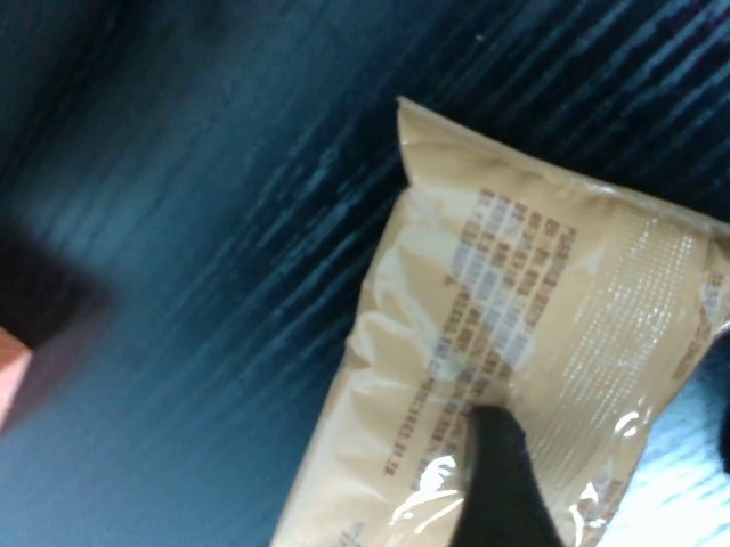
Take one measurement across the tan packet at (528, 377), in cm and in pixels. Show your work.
Actual size: about 5.1 cm
Endpoints: (354, 327), (657, 414)
Apparent size = sqrt((657 - 354)^2 + (414 - 327)^2) = 315 px
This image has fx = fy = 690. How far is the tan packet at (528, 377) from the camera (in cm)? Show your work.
Distance = focal length * actual size / apparent size = 690 * 5.1 / 315 = 11.2 cm
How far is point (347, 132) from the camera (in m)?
0.12
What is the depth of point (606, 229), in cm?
10.7
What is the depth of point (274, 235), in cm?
12.9
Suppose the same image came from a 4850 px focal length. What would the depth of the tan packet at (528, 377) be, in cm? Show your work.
Distance = focal length * actual size / apparent size = 4850 * 5.1 / 315 = 78.5 cm
